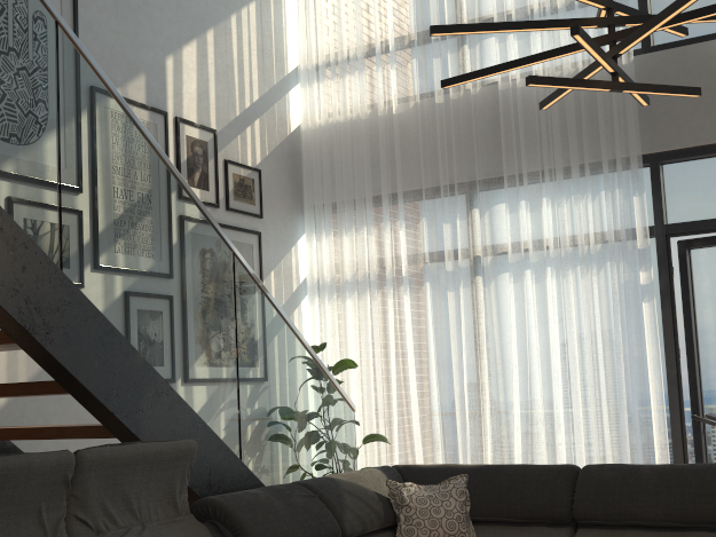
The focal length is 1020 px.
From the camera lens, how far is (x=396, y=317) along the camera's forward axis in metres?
6.73

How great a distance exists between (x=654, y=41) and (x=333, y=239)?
7.86 feet

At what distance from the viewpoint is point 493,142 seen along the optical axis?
6699mm

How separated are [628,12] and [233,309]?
2024mm

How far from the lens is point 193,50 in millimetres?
6264

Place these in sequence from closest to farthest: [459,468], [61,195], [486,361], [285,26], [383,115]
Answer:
1. [61,195]
2. [459,468]
3. [486,361]
4. [383,115]
5. [285,26]

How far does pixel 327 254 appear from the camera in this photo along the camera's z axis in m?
7.00

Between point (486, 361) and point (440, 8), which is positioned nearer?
point (486, 361)

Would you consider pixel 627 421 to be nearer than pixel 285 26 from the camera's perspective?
Yes

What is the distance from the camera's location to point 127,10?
573 centimetres

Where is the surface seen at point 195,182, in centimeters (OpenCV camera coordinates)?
(-99, -52, 612)

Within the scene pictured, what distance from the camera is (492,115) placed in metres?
6.73

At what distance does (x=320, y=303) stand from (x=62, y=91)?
3.75 m

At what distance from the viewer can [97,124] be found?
12.1 ft

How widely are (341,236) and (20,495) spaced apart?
421 cm

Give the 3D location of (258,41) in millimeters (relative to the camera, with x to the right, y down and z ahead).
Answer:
(-684, -1553, 6964)

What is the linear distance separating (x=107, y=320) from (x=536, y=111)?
12.2ft

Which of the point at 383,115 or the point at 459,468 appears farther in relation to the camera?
the point at 383,115

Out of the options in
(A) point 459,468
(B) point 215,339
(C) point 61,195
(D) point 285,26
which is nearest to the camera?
(C) point 61,195

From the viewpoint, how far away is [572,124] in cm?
631

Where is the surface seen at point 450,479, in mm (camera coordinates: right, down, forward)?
(425, 970, 4691)

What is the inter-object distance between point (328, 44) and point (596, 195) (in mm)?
2240

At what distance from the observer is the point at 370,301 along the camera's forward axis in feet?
22.7
